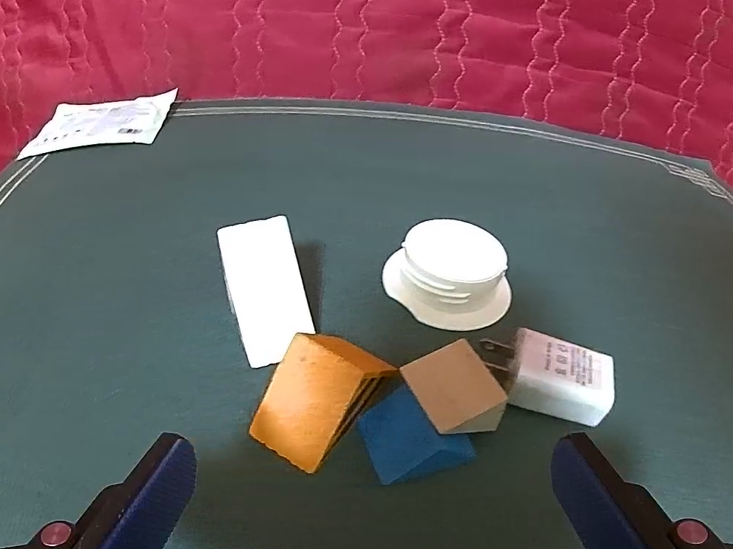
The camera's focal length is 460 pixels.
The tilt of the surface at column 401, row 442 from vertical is 41°.
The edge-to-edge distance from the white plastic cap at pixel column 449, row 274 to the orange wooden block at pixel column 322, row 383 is 5.1 centimetres.
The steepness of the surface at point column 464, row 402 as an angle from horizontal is 11°.
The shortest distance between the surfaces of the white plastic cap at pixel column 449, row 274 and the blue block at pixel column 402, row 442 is 5.6 centimetres.
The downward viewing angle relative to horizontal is 40°.
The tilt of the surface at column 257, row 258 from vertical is 44°.
